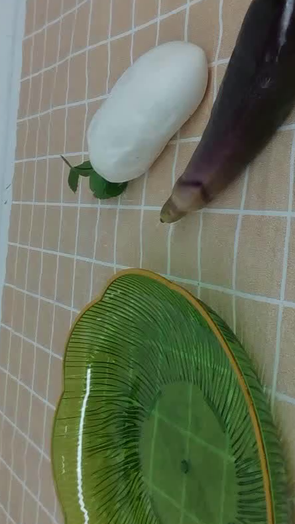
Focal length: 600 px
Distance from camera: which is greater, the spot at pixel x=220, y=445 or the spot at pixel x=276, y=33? spot at pixel x=220, y=445
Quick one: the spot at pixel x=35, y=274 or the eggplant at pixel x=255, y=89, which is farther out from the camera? spot at pixel x=35, y=274
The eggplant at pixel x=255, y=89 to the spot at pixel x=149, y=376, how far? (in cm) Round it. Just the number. 23
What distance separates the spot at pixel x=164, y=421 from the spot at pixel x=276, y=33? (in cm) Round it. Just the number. 27
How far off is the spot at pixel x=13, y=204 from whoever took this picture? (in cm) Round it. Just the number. 74
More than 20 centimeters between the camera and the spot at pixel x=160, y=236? yep
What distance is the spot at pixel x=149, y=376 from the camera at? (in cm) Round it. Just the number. 44
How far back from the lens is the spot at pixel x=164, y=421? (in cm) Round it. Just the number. 43
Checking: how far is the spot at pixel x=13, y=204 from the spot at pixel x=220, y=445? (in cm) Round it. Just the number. 46
